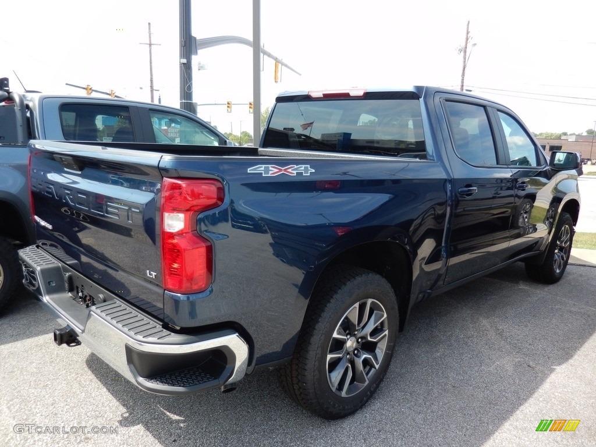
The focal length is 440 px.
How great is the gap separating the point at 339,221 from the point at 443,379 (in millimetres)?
1550

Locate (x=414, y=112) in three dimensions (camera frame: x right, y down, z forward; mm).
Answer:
(831, -789, 3150)

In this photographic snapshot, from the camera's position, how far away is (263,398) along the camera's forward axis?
9.04 feet

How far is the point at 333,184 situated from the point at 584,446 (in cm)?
201

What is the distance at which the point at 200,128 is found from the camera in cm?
538

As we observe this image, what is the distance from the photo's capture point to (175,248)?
179cm

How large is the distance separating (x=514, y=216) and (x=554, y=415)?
1.71m

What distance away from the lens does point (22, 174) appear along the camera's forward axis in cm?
377

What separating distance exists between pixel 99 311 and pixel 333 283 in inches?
45.8

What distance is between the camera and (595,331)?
3939 millimetres

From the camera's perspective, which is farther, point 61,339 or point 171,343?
point 61,339

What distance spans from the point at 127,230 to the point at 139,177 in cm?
26

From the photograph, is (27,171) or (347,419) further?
(27,171)

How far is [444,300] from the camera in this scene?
4539mm

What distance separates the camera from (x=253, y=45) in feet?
30.4

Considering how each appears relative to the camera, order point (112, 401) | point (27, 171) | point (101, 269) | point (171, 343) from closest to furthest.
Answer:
point (171, 343), point (101, 269), point (112, 401), point (27, 171)

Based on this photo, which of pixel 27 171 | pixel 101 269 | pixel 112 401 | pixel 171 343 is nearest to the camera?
pixel 171 343

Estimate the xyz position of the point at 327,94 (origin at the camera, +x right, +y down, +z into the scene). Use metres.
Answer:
(0.25, -1.07, 3.66)

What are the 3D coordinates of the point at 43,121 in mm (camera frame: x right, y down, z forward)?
(-2321, -928, 4043)

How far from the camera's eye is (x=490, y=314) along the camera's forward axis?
4199 mm

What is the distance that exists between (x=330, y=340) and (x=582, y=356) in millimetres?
2368

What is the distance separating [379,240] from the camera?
2545 mm

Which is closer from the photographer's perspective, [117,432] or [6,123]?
[117,432]
